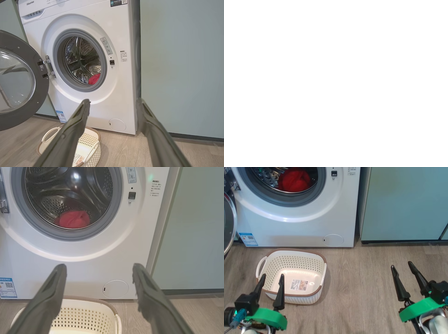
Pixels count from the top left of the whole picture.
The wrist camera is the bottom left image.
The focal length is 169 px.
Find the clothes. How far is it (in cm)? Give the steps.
Position in the image: (72, 220)
Edges: (57, 218), (90, 220)
Size in the image = √((90 − 57)² + (220 − 218)²) = 33 px
Actual size ≈ 11.2 cm
Depth = focal length × actual size ÷ size in the image = 169 × 11.2 ÷ 33 = 57.4 cm
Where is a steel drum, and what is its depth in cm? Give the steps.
Position in the image: (70, 185)
Edges: (25, 182), (111, 182)
Size in the image = 111 − 25 = 86 px
Actual size ≈ 26.1 cm
Depth = focal length × actual size ÷ size in the image = 169 × 26.1 ÷ 86 = 51.3 cm
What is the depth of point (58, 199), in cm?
54.4
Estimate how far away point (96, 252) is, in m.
0.642
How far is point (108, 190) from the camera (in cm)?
53.2
